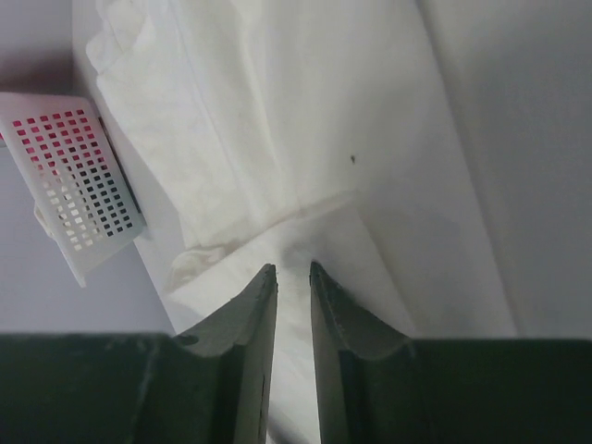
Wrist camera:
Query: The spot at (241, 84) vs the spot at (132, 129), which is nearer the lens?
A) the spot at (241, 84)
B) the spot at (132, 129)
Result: A)
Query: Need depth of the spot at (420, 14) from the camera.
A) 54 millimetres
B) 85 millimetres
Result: B)
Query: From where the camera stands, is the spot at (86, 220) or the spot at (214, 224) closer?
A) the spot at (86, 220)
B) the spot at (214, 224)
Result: B)
